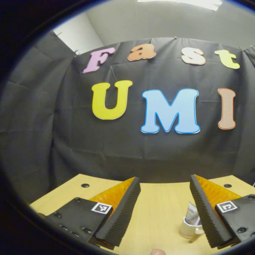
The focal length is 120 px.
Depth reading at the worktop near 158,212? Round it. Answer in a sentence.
It's about 37 centimetres away.
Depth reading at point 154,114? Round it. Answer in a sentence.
It's about 71 centimetres away.
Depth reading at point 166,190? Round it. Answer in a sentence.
It's about 56 centimetres away.
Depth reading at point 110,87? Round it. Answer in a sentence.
It's about 82 centimetres away.
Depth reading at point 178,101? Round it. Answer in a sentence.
It's about 67 centimetres away.
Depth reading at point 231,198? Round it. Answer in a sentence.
It's about 5 centimetres away.
